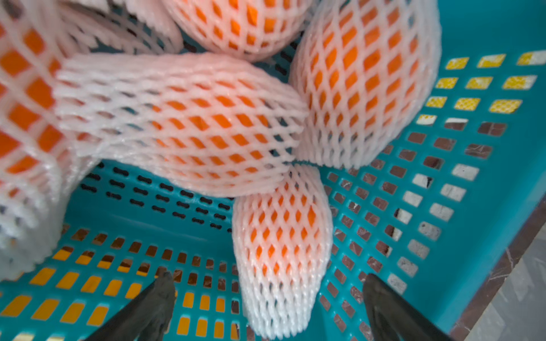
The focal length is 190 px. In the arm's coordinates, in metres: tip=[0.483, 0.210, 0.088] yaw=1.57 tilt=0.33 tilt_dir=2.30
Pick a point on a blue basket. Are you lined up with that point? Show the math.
Blue basket: pixel (487, 207)
Spot straight below the gripper: (262, 262)
Error right in the image ≈ 0.100 m
Error up in the image ≈ 0.036 m
Image right, in the arm's axes = (cos(yaw), sin(yaw)) = (cos(1.57), sin(1.57)) = (0.001, 1.000)
Image up, in the arm's axes = (-sin(yaw), cos(yaw)) = (-1.000, 0.001)
Move = error right · image right + error up · image up = 0.100 · (0.001, 1.000) + 0.036 · (-1.000, 0.001) = (-0.036, 0.100) m
Target = tip + move = (0.483, 0.210) + (-0.036, 0.100) = (0.447, 0.310) m
Distance to move = √((-0.036)² + 0.100²) = 0.106 m
Lined up (within 0.02 m)? 0.106 ≥ 0.02, so no
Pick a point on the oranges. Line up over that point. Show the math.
Oranges: pixel (279, 236)
Spot straight below the gripper: (262, 262)
Error right in the image ≈ 0.010 m
Error up in the image ≈ 0.013 m
Image right, in the arm's axes = (cos(yaw), sin(yaw)) = (cos(1.57), sin(1.57)) = (0.001, 1.000)
Image up, in the arm's axes = (-sin(yaw), cos(yaw)) = (-1.000, 0.001)
Move = error right · image right + error up · image up = 0.010 · (0.001, 1.000) + 0.013 · (-1.000, 0.001) = (-0.013, 0.010) m
Target = tip + move = (0.483, 0.210) + (-0.013, 0.010) = (0.470, 0.220) m
Distance to move = √((-0.013)² + 0.010²) = 0.016 m
Already lined up (within 0.02 m)? 0.016 < 0.02, so yes
